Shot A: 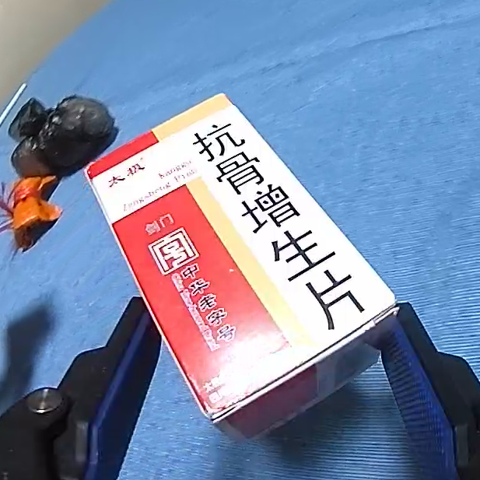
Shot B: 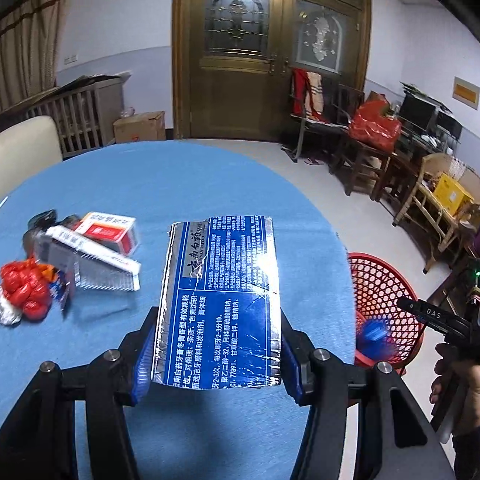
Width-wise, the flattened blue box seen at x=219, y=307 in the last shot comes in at 5.3 cm.
